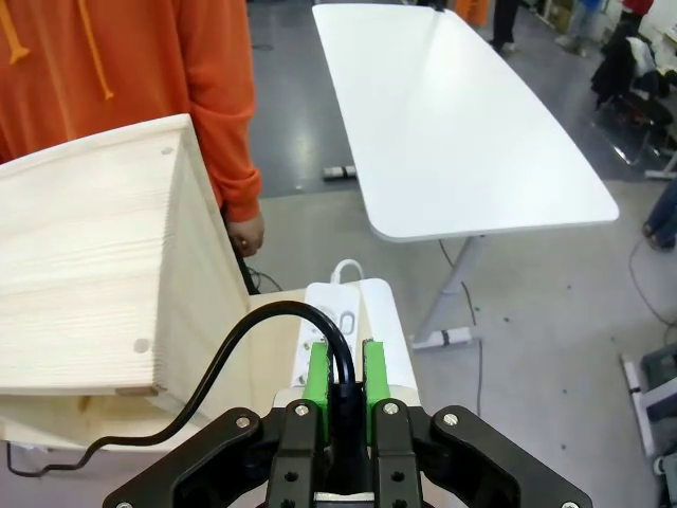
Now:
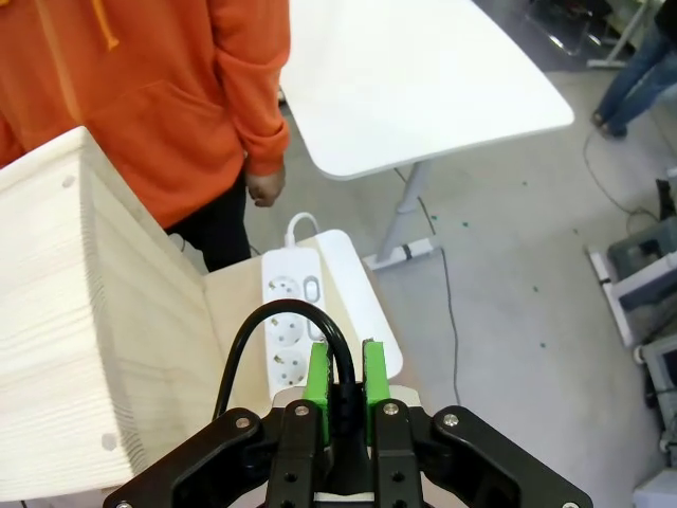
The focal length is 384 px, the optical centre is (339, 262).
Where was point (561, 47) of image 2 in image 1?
[621, 156]
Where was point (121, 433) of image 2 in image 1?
[155, 341]
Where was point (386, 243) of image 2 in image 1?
[426, 324]
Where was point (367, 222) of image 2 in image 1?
[410, 303]
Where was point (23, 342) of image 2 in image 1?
[90, 257]
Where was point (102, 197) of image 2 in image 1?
[189, 174]
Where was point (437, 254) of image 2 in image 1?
[474, 345]
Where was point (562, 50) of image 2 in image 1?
[622, 159]
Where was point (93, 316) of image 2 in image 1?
[162, 248]
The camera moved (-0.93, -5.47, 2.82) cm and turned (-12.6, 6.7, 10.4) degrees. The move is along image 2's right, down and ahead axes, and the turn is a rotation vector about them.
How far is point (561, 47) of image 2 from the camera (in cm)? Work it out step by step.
In image 1: (621, 156)
Lens distortion: too large to triangulate
Depth by eye ≈ 218.7 cm
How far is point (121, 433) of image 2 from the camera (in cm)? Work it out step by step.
In image 1: (155, 341)
Lens distortion: too large to triangulate
Depth by eye ≈ 13.6 cm
